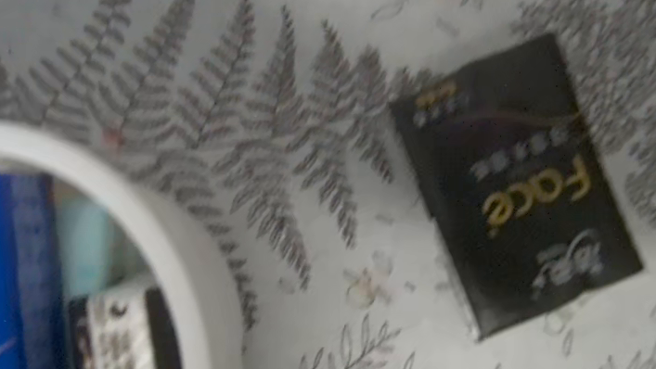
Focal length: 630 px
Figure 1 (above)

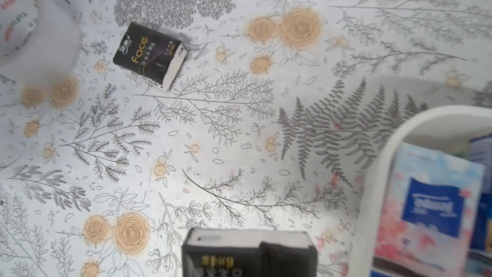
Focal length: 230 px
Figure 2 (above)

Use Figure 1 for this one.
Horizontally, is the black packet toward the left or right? Right
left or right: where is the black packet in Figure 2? Left
